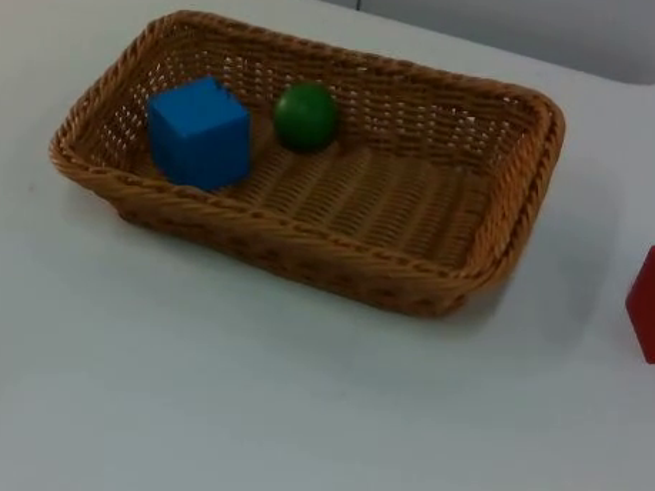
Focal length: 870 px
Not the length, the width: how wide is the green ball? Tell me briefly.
The width across the green ball works out to 0.042m.
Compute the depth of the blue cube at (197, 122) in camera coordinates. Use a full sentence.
The z-distance from the camera to the blue cube at (197, 122) is 0.541m.
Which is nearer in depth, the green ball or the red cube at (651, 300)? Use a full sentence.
Between the green ball and the red cube at (651, 300), the one that comes first in depth is the red cube.
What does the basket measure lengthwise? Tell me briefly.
Along its longest axis, the basket measures 0.289m.
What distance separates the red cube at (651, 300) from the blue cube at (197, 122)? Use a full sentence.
Between the red cube at (651, 300) and the blue cube at (197, 122), the distance is 0.284m.
